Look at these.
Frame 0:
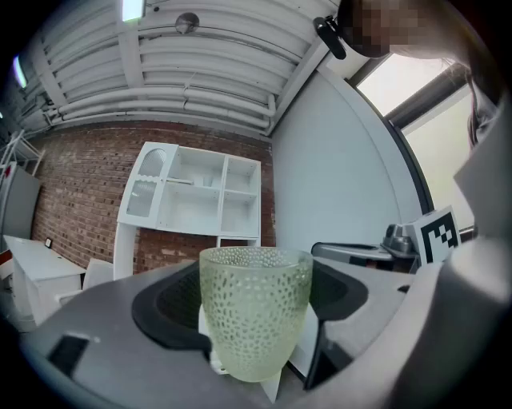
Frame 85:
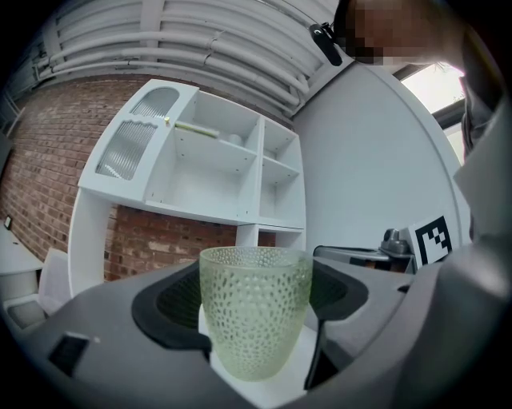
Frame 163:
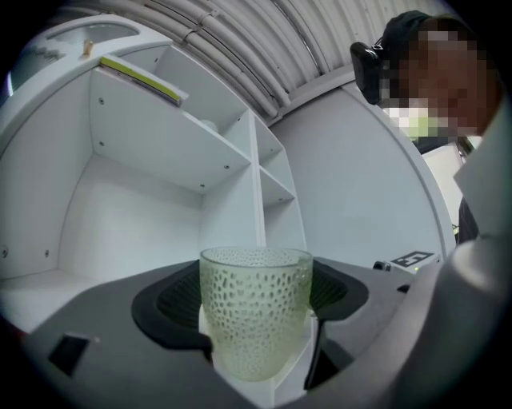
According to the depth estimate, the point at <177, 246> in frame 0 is 88.4 centimetres from the camera.
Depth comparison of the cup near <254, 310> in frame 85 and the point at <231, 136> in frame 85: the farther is the point at <231, 136> in frame 85.
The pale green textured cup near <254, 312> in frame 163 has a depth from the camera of 4.8 centimetres.
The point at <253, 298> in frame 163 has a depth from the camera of 4.9 centimetres.
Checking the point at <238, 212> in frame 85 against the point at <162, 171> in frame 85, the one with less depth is the point at <162, 171> in frame 85.
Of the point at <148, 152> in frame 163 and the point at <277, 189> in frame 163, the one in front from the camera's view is the point at <148, 152> in frame 163.
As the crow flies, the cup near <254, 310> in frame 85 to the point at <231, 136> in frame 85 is 69.5 centimetres.
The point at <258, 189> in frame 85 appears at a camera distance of 50.9 centimetres.
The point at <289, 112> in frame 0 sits 127.5 centimetres from the camera.
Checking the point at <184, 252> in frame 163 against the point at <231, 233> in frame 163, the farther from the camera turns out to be the point at <184, 252> in frame 163.
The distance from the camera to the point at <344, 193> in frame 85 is 75.4 centimetres.
